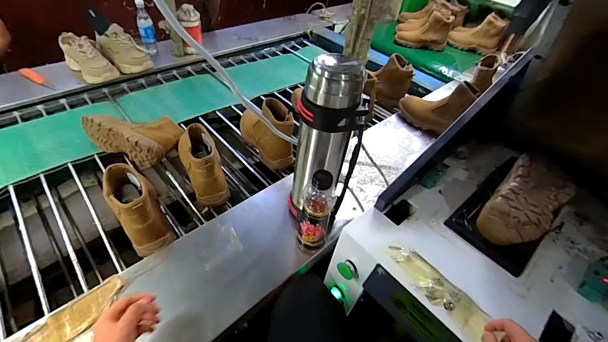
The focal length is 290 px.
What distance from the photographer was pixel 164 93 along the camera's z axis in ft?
3.710

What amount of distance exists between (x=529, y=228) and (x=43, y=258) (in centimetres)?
136.7

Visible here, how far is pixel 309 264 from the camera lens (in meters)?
0.692

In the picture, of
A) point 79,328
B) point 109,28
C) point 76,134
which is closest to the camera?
point 79,328

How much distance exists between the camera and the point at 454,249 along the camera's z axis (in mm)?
577

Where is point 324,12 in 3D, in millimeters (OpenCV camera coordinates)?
(132, -1021, 1887)

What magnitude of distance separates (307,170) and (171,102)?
72.9 cm

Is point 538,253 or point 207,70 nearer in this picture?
point 538,253

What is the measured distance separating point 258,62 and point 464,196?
1130mm

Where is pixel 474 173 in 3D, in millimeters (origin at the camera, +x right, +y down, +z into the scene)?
(421, 7, 729)

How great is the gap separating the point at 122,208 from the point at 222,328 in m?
0.307

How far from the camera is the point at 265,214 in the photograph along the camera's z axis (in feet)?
2.493

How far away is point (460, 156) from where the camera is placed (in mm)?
771

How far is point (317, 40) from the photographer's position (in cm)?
176.0

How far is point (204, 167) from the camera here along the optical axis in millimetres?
690

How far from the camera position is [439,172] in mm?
686

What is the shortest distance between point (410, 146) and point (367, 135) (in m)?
0.160

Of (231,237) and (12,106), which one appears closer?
(231,237)

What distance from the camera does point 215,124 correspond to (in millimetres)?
1615

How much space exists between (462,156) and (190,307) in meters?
0.742

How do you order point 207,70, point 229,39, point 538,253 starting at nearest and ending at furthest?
point 538,253 → point 207,70 → point 229,39

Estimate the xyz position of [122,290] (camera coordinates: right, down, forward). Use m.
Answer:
(-0.371, 0.243, 0.577)

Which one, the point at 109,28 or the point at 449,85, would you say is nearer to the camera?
the point at 109,28
